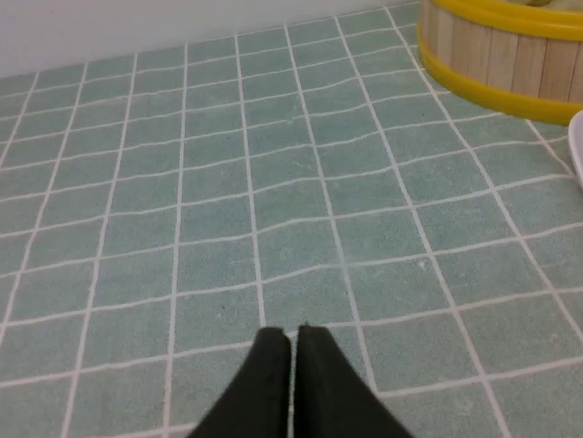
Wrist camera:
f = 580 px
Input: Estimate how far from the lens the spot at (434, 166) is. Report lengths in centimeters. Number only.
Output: 36.9
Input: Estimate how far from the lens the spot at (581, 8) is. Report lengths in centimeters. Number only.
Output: 41.9
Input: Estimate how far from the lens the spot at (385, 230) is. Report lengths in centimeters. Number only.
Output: 33.3
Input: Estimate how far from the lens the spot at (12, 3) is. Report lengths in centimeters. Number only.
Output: 51.3
